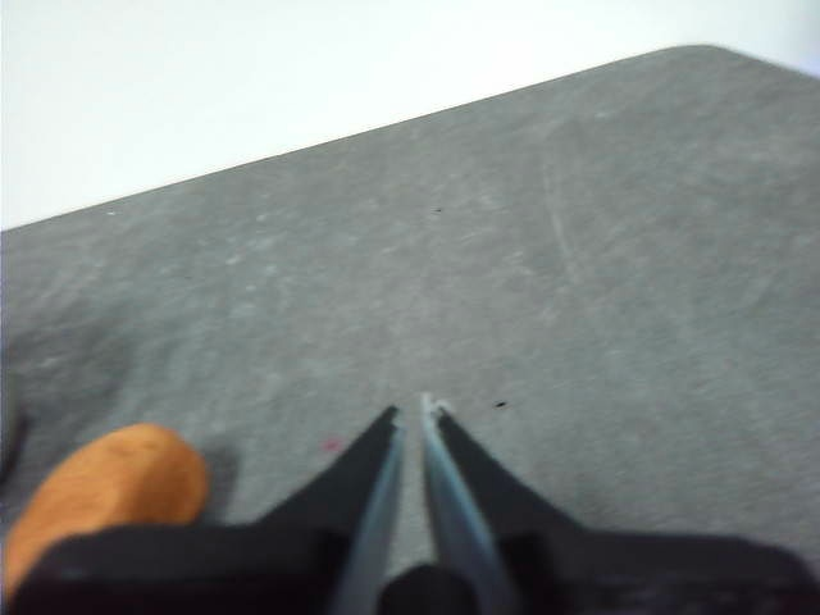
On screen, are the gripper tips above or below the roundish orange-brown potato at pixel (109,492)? above
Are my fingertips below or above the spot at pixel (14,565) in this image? above
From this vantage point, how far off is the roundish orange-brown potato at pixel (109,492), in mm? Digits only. 233
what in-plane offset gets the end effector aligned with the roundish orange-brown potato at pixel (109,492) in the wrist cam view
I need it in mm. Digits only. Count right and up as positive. [-124, -82]
